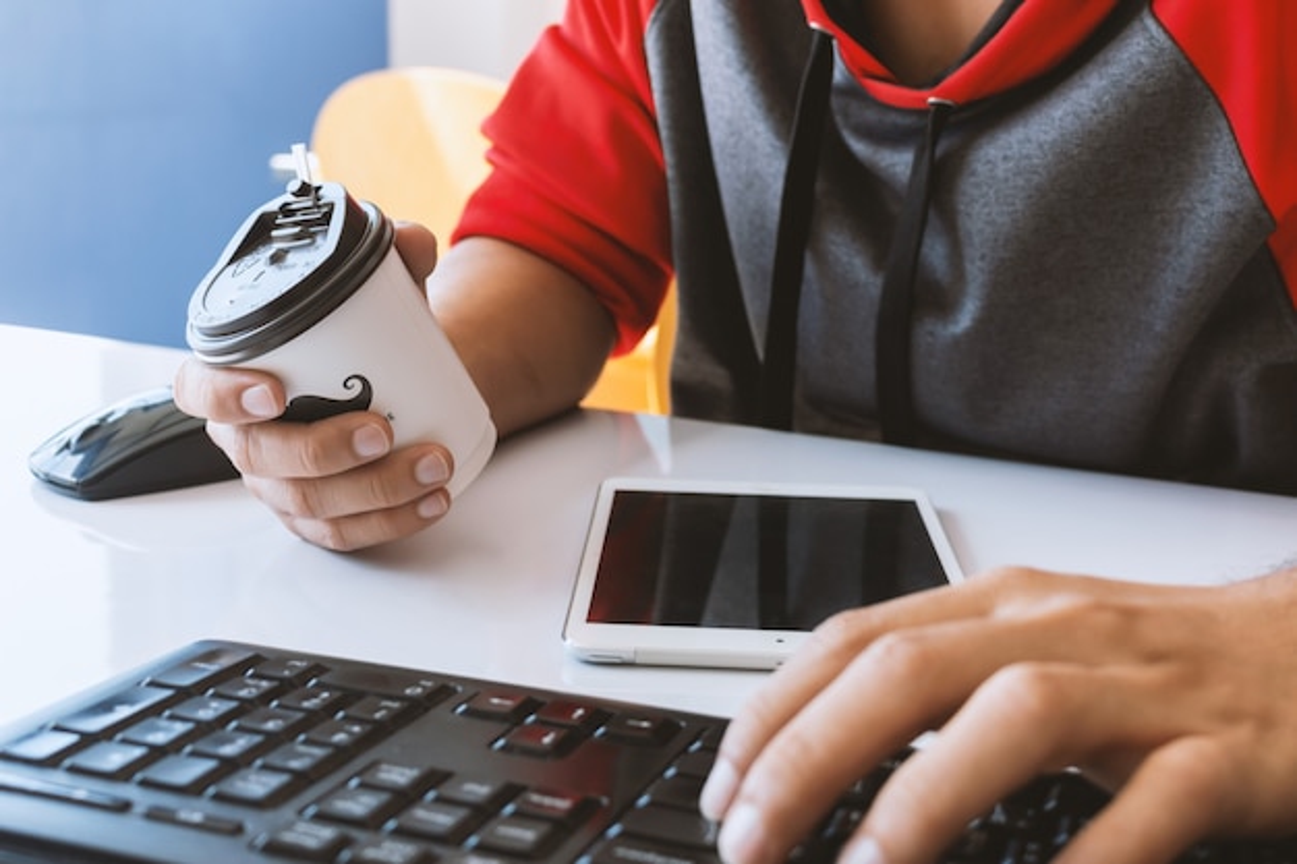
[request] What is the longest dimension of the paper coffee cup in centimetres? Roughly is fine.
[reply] Roughly 12 centimeters
